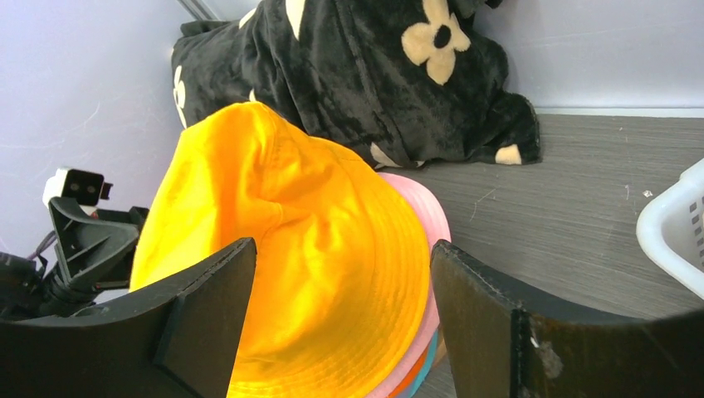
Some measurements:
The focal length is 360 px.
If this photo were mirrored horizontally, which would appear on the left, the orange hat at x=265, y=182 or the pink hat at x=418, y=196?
The pink hat.
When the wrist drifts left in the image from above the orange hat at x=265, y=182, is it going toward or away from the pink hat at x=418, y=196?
Away from.
